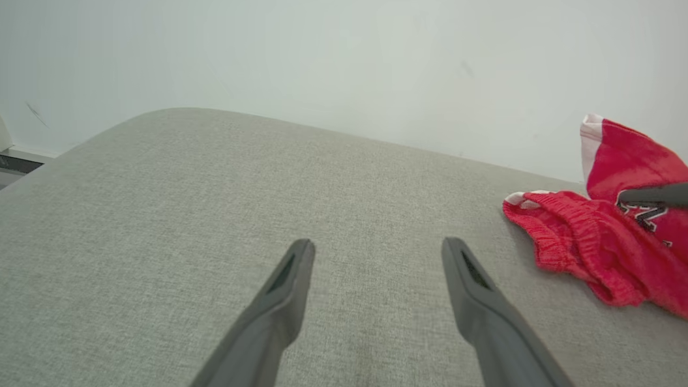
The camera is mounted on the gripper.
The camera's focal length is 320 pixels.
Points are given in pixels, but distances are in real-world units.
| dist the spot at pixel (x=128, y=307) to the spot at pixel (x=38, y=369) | 4.8 centimetres |
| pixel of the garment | (x=658, y=260) |
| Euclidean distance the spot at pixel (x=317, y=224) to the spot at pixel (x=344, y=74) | 43.1 centimetres |
